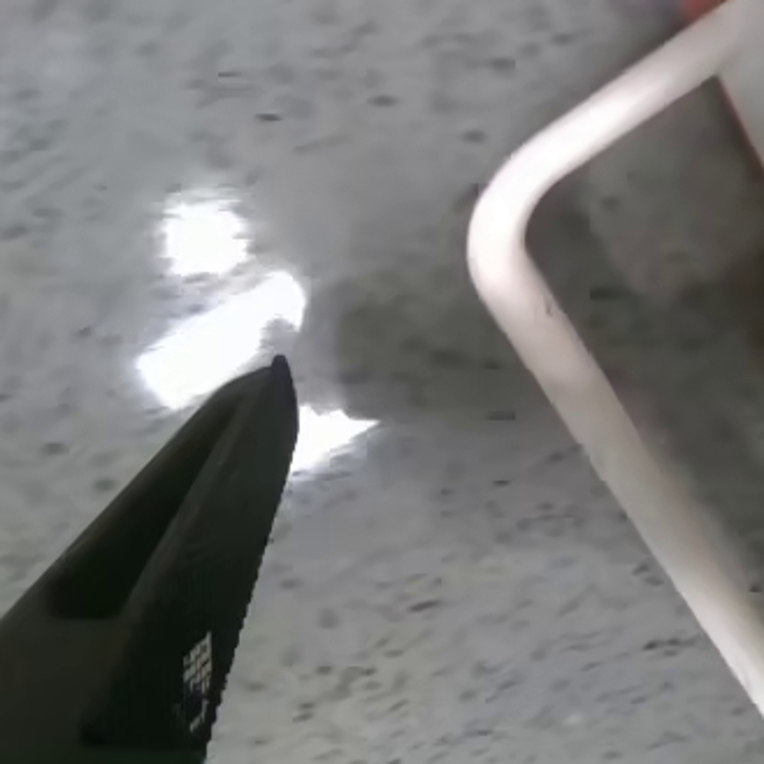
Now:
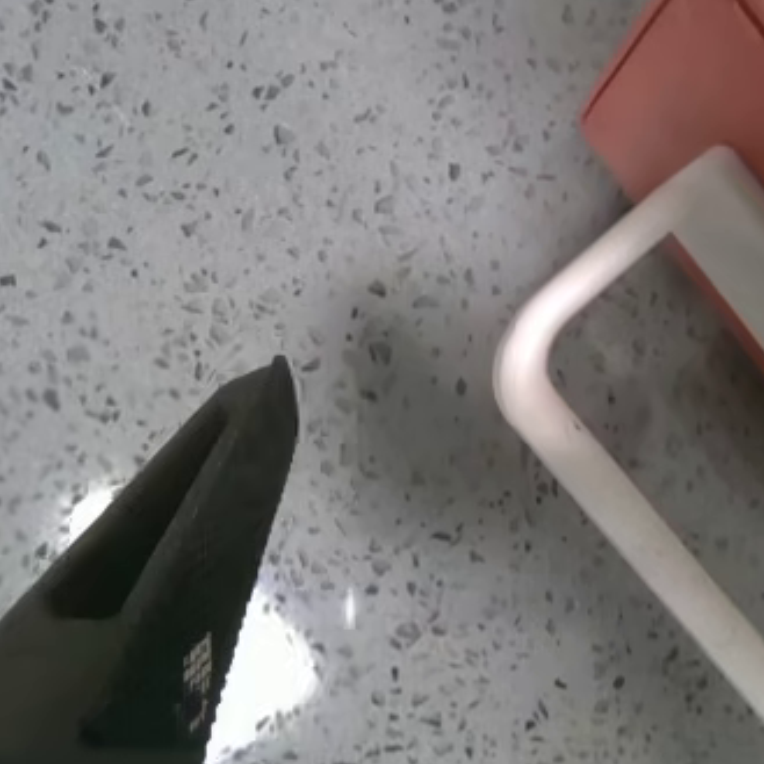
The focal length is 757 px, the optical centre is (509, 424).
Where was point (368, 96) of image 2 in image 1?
out of view
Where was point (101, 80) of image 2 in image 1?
out of view
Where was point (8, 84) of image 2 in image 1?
out of view
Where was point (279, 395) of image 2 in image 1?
on the gripper
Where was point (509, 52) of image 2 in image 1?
out of view
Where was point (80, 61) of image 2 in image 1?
out of view
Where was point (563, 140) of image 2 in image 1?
out of view
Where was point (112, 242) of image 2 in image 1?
out of view
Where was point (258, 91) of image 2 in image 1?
out of view
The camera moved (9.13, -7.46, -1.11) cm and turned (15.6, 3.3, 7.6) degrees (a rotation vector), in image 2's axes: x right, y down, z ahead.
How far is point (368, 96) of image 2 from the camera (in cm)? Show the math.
Same point in image 1: out of view, so can't triangulate
Estimated depth: about 16.5 cm
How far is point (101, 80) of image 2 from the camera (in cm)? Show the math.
Same point in image 1: out of view, so can't triangulate
Estimated depth: about 15.6 cm
